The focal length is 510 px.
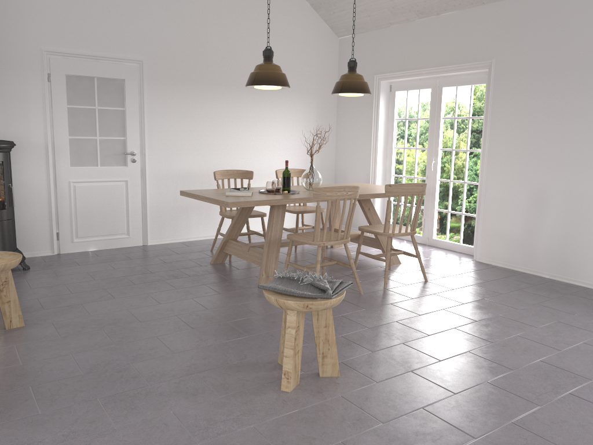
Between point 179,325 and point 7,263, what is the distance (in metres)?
1.12

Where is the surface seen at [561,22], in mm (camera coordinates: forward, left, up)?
(4603, -2375, 1788)

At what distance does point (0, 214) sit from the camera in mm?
4560

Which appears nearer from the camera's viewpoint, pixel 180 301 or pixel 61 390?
pixel 61 390

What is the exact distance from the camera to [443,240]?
6113 mm

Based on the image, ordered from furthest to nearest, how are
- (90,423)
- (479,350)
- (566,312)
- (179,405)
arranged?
(566,312) > (479,350) > (179,405) > (90,423)

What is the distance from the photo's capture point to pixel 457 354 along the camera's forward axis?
3.07 meters

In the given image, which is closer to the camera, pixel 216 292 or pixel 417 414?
pixel 417 414

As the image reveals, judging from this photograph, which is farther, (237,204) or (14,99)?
(14,99)

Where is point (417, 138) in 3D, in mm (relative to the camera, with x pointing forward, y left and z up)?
(6340, -1491, 1033)

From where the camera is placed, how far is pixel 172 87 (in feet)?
19.2

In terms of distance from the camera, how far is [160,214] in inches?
236

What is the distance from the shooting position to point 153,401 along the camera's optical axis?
96.8 inches

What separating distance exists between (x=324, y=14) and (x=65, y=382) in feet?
18.7

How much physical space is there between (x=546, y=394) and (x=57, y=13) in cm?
531

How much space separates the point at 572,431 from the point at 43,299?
359 centimetres

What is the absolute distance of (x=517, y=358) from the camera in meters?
3.03

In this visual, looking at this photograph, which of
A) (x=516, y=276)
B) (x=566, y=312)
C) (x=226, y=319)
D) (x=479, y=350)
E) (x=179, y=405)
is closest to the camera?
(x=179, y=405)

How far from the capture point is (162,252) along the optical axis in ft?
18.4

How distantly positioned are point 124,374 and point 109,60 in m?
3.86

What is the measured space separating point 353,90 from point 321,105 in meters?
2.07

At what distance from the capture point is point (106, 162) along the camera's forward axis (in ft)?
18.4

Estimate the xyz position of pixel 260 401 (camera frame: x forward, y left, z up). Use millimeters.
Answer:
(2475, 172, -864)
